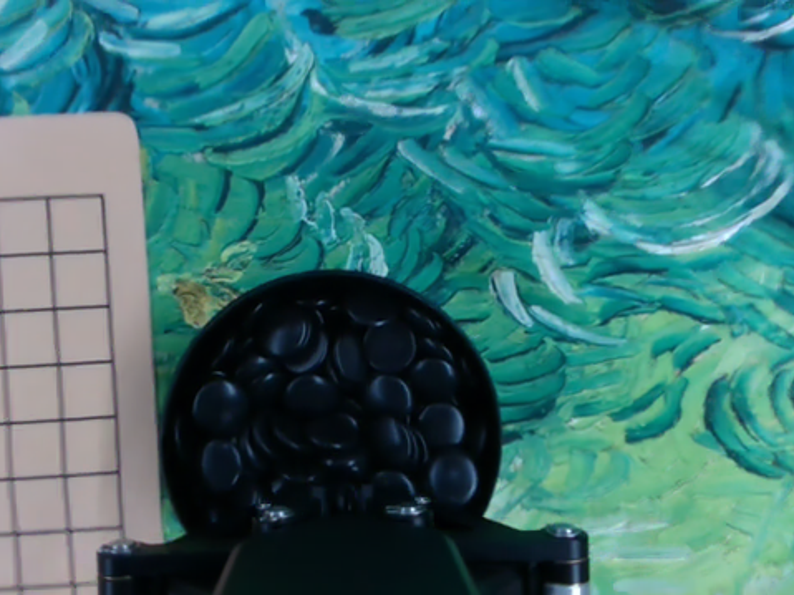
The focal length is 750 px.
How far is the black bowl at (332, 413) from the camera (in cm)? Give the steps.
True size ≈ 12.6 cm
Edges: (164, 412), (493, 386)
Apparent size = √((493 − 164)² + (412 − 386)²) = 330 px
Distance = focal length × true size / apparent size = 750 × 12.6 / 330 = 28.6 cm
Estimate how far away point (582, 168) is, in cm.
33.1
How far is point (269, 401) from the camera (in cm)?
29.2
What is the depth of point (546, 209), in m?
0.331
